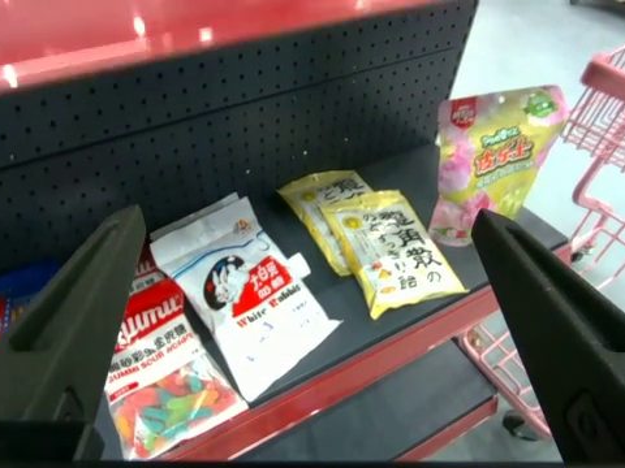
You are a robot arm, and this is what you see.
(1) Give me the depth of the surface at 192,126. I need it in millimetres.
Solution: It's roughly 527 millimetres from the lens.
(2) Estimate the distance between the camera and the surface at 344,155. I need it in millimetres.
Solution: It's roughly 698 millimetres from the lens.
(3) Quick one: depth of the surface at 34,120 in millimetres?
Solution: Estimated at 424 millimetres.
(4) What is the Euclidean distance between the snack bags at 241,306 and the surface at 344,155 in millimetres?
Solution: I get 332 millimetres.
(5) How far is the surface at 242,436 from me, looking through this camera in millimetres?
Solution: Estimated at 439 millimetres.
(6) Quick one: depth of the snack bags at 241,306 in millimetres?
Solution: Its depth is about 475 millimetres.
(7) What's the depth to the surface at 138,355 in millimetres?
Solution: It's 427 millimetres away.
